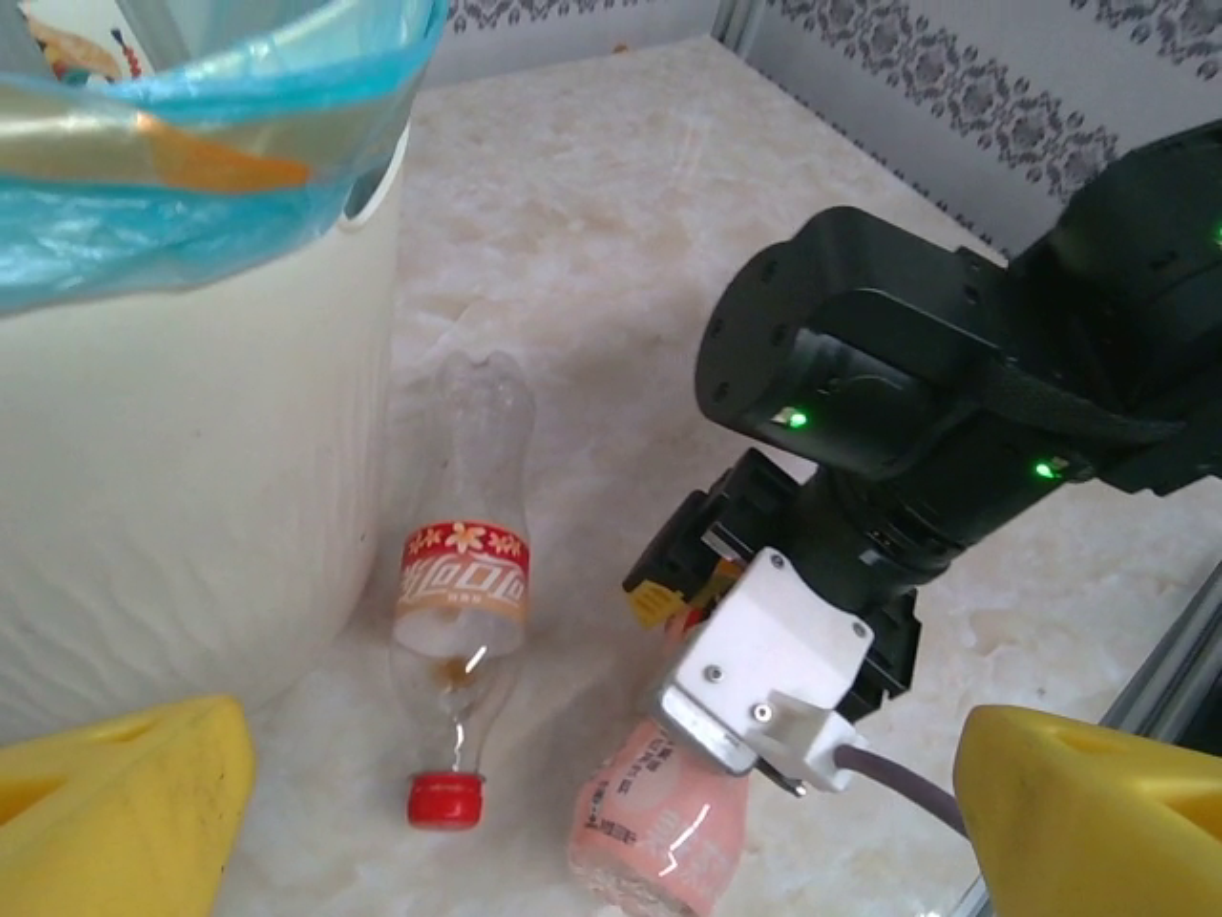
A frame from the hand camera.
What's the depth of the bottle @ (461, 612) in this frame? About 0.333m from the camera.
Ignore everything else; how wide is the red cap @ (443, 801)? That'd be about 0.030m.
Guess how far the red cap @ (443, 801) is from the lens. It's 0.299m away.
